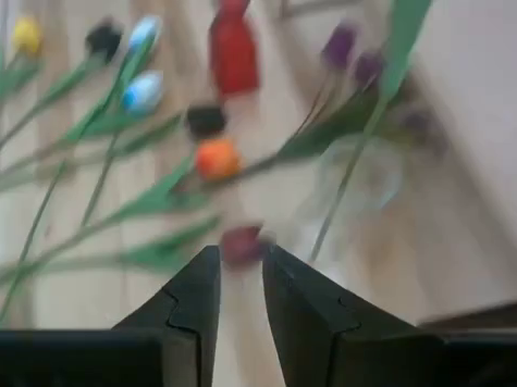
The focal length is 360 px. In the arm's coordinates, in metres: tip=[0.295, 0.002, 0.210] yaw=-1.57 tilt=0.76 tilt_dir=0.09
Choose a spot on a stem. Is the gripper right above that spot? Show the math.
Stem: at (379, 108)
Spot straight below the gripper: (242, 316)
Gap right in the picture: about 0.151 m
Gap up in the picture: about 0.205 m
Picture right, in the arm's axes = (cos(yaw), sin(yaw)) = (cos(-1.57), sin(-1.57)) = (0.001, -1.000)
Picture up, in the arm's axes = (-sin(yaw), cos(yaw)) = (1.000, 0.001)
Move = gap right * picture right + gap up * picture up = 0.151 * (0.001, -1.000) + 0.205 * (1.000, 0.001) = (0.205, -0.151) m
Goal = tip + move = (0.295, 0.002) + (0.205, -0.151) = (0.500, -0.149) m
Distance to move = sqrt(0.205^2 + (-0.151)^2) = 0.255 m
Lined up (within 0.02 m)? 0.255 >= 0.02, so no
